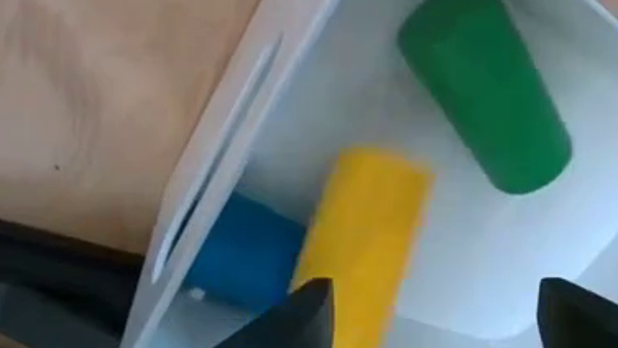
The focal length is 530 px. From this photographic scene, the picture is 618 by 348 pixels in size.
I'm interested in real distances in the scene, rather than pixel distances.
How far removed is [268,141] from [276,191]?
1.9 cm

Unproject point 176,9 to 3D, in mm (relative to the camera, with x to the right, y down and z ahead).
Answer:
(-34, -44, 151)

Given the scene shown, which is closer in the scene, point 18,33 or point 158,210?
point 18,33

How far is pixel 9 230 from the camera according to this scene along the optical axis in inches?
6.67

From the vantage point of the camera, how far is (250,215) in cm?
16.4

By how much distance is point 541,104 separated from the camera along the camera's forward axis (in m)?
0.158

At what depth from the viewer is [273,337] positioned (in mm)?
76

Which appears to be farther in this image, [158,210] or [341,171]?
[158,210]

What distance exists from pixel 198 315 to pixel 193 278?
1.3 centimetres

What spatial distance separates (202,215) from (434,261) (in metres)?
0.139

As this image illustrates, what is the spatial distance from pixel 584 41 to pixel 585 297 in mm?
121

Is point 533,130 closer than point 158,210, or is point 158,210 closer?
point 533,130

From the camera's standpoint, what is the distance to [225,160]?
0.308 feet

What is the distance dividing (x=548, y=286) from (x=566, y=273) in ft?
0.510

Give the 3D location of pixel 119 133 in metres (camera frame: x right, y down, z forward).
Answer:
(-0.055, -0.011, 0.166)

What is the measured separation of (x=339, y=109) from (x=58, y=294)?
9.9 centimetres

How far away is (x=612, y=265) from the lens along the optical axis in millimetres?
215

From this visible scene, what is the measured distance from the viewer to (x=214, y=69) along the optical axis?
0.528ft

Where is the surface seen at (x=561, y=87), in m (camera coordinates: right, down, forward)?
(0.090, -0.031, 0.182)

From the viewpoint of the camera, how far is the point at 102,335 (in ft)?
0.512

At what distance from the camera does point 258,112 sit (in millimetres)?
87
